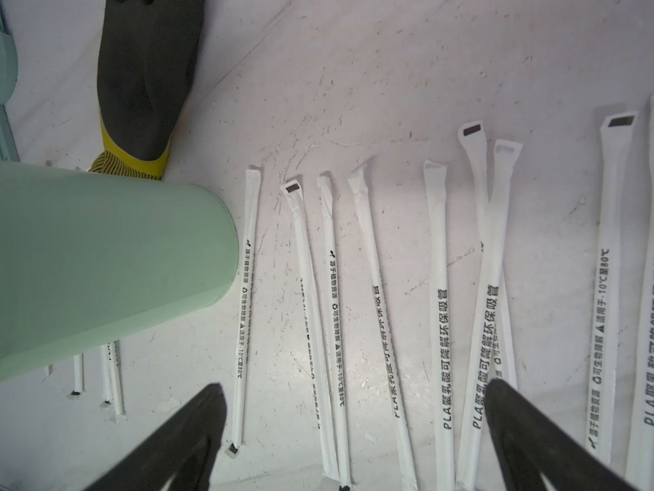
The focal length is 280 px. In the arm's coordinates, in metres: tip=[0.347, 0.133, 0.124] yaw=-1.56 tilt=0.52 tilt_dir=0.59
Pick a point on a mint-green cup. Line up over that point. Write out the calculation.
Mint-green cup: at (97, 254)
Spot straight below the gripper: (399, 311)
Error right in the image ~ -0.138 m
Error up in the image ~ 0.041 m
Image right, in the arm's axes = (cos(yaw), sin(yaw)) = (cos(-1.56), sin(-1.56)) = (0.011, -1.000)
Image up, in the arm's axes = (-sin(yaw), cos(yaw)) = (1.000, 0.011)
Move = error right * image right + error up * image up = -0.138 * (0.011, -1.000) + 0.041 * (1.000, 0.011) = (0.039, 0.138) m
New position = tip + move = (0.347, 0.133) + (0.039, 0.138) = (0.386, 0.271) m
Length of the move = sqrt(0.039**2 + 0.138**2) = 0.143 m
Lined up before the move (within 0.02 m)? 0.143 >= 0.02, so no
